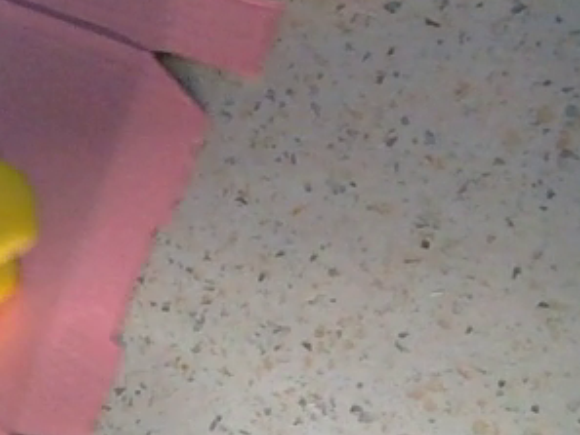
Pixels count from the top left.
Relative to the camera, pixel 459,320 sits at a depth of 17.9 cm.
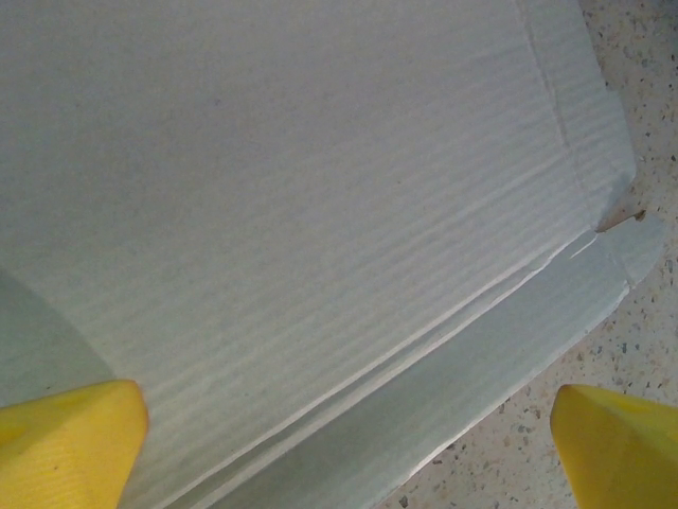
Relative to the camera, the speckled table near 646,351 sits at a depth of 16.2 cm.
